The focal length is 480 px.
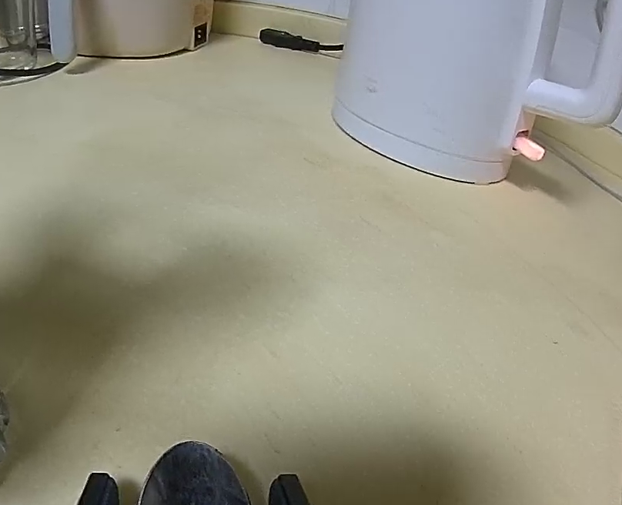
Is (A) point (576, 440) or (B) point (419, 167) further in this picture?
(B) point (419, 167)

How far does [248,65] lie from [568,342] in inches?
14.15

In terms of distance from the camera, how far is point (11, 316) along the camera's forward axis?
152 mm

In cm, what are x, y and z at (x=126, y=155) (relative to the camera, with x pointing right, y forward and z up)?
(-10.4, 26.1, 6.1)

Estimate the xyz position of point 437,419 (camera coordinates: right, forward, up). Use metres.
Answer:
(0.046, 0.153, -0.054)

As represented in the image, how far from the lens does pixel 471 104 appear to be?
0.277 meters

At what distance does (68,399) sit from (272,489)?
73 millimetres

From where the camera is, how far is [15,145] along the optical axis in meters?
0.263

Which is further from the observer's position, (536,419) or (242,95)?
(242,95)

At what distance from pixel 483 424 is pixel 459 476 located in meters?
0.025

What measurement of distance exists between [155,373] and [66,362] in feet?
0.104

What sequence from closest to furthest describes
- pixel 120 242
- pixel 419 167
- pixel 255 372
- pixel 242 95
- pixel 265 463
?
pixel 265 463 < pixel 255 372 < pixel 120 242 < pixel 419 167 < pixel 242 95

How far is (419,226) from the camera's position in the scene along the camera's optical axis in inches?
9.80

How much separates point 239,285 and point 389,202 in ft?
0.371

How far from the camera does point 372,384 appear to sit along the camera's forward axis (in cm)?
15.9

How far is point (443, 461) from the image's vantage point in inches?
5.52

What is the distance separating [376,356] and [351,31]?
0.770ft

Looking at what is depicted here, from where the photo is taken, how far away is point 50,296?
16.3 cm

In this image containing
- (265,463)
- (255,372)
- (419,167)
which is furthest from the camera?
(419,167)

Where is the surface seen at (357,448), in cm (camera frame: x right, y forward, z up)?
(1.6, 13.8, -5.9)

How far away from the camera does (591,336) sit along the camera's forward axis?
0.697 feet

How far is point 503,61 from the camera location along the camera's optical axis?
258 millimetres

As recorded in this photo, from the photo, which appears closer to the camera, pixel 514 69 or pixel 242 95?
pixel 514 69
